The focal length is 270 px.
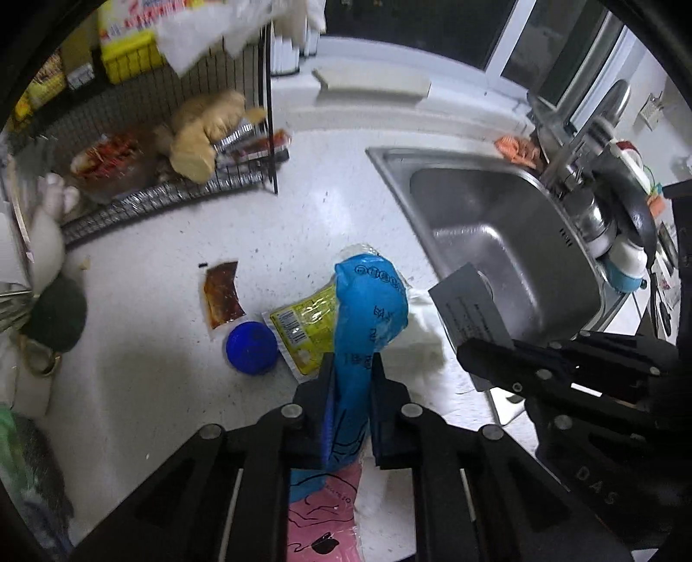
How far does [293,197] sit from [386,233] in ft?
0.388

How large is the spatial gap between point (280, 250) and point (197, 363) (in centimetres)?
13.8

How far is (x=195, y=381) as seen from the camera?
0.188 metres

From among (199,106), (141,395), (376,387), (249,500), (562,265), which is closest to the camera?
(249,500)

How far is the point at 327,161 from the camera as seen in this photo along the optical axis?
0.336 m

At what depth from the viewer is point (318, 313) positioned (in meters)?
0.233

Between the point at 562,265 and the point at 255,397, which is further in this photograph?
the point at 562,265

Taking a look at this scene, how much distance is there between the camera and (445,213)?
503mm

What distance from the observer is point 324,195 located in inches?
11.96

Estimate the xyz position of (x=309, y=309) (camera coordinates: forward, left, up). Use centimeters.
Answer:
(23.4, 3.6, -1.8)

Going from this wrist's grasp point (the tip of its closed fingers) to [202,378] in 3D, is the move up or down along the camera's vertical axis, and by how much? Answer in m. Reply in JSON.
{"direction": "down", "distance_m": 0.041}

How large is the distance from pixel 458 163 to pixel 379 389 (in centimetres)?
44.2

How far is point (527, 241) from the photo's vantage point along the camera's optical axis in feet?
1.753

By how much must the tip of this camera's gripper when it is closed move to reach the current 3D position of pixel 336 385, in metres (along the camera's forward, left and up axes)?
(-0.027, 0.005, -0.005)

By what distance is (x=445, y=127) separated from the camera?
0.426 meters

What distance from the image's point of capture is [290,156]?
1.085 ft

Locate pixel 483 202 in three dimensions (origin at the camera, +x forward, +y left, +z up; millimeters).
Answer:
(507, -294, 192)

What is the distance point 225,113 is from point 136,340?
10.06 inches

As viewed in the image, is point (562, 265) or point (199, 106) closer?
point (199, 106)

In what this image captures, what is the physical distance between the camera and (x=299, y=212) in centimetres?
28.5

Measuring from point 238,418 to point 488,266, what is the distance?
1.909 ft

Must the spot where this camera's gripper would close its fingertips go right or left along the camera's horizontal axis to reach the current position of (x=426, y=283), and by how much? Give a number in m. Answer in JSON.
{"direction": "right", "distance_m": 0.081}

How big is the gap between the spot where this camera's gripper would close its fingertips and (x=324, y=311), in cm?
10.7

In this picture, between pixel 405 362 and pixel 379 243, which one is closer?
pixel 405 362

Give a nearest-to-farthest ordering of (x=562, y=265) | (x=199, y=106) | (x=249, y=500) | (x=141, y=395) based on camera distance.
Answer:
(x=249, y=500) → (x=141, y=395) → (x=199, y=106) → (x=562, y=265)

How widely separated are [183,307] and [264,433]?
0.663 ft

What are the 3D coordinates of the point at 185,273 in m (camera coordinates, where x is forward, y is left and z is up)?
(0.230, 0.166, 0.016)
